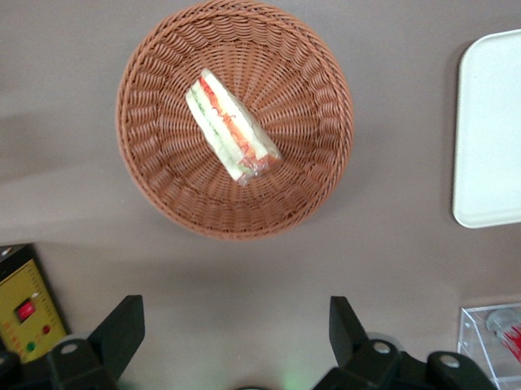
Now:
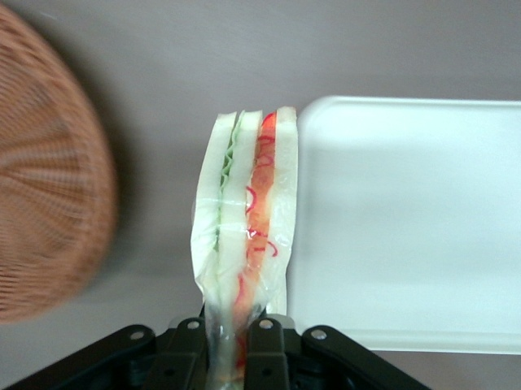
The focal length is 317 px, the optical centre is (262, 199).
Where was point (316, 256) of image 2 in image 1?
[467, 156]
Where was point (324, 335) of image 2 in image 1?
on the gripper
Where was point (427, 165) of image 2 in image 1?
out of view
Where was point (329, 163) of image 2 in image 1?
[476, 84]
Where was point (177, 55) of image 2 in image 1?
[367, 27]
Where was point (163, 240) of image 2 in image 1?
[356, 164]
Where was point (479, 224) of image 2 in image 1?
out of view
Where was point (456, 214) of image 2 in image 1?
out of view
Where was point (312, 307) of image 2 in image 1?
[465, 197]
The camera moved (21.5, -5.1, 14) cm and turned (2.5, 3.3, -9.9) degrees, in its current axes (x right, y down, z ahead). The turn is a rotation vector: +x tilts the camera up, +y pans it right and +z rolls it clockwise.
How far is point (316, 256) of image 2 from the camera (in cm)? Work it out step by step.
Same point in image 1: (467, 156)
Lens distortion: small
Without the rotation = (467, 156) rotated by (-2.5, -3.3, 9.9) degrees = (445, 204)
Disparity in x = 445 − 316 = 129 px
Pixels from centre = 445 − 262 = 183 px
Depth = (focal length × move right − pixels from centre × move ahead) / disparity = (317 × 21.5 − 183 × 14) / 129 = (6815.5 − 2562) / 129 = 4253.5 / 129 = 33.0 cm
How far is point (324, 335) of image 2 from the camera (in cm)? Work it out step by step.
Same point in image 1: it moves with the camera, so can't triangulate
Depth ≈ 10.8 cm
